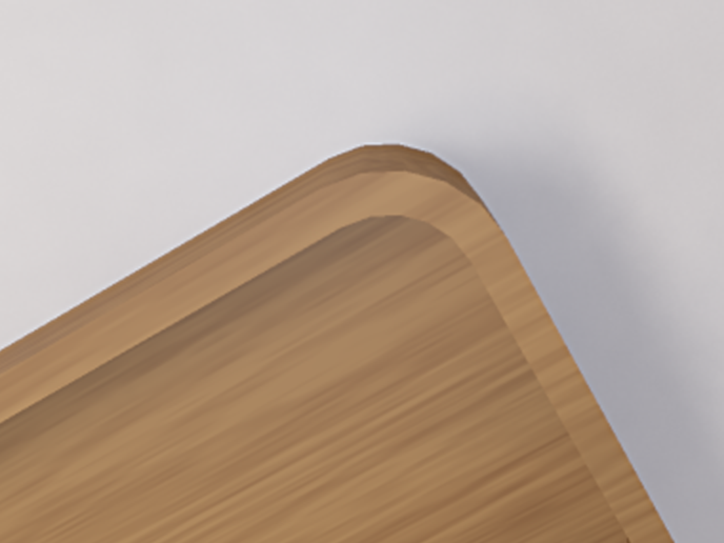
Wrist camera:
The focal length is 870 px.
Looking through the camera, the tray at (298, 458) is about 18.9 centimetres away.
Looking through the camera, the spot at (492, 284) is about 14.6 centimetres away.
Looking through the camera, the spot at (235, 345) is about 18.2 centimetres away.
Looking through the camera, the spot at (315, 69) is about 17.0 centimetres away.
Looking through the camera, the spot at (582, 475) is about 19.0 centimetres away.
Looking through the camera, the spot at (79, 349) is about 14.9 centimetres away.
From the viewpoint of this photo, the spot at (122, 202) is 17.8 centimetres away.
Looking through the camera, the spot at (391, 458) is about 18.9 centimetres away.
